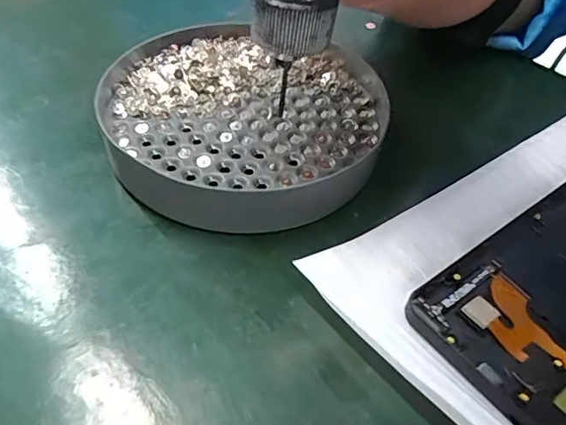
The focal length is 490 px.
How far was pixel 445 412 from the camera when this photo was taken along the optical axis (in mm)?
131

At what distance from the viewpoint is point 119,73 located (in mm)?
213

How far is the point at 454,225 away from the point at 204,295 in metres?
0.095

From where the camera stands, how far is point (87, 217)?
0.583ft

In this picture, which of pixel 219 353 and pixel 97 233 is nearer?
pixel 219 353

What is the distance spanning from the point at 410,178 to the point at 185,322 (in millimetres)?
105

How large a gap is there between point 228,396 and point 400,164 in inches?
4.61

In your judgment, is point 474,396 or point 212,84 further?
point 212,84

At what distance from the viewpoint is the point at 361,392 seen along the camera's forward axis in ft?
0.453

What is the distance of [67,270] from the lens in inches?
6.32

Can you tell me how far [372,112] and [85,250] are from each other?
0.416ft

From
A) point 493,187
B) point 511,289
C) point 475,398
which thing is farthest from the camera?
point 493,187

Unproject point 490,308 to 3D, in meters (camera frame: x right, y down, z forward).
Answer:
(0.064, 0.030, 0.152)

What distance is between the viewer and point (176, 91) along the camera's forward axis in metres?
0.210

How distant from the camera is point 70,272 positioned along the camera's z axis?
0.160 meters

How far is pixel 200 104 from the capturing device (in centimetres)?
20.9

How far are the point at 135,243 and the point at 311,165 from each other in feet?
0.231

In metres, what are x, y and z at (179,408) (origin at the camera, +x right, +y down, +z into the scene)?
(-0.028, 0.053, 0.132)

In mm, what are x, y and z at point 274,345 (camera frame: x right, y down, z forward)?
(-3, 40, 147)

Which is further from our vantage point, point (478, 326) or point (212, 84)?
point (212, 84)

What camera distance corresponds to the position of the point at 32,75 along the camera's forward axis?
0.238 metres

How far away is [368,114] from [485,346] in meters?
0.107

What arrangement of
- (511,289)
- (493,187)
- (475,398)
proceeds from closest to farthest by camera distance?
(475,398) < (511,289) < (493,187)
